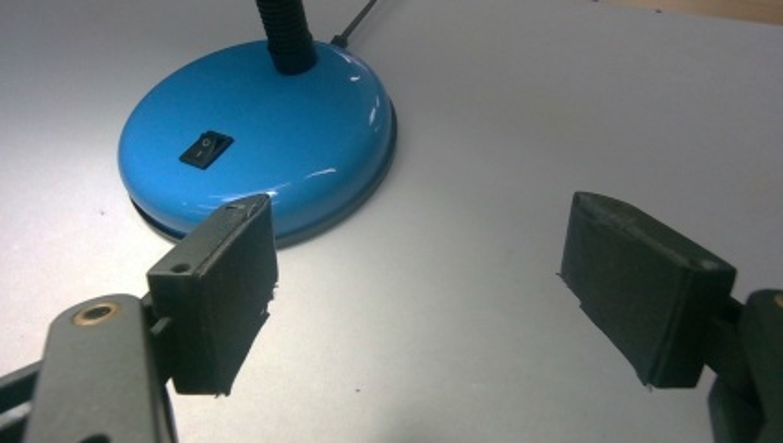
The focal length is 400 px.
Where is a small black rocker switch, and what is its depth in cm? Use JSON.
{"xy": [205, 148], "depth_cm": 18.3}
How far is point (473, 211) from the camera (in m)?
0.186
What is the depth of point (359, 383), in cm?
14.4
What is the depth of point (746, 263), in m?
0.164
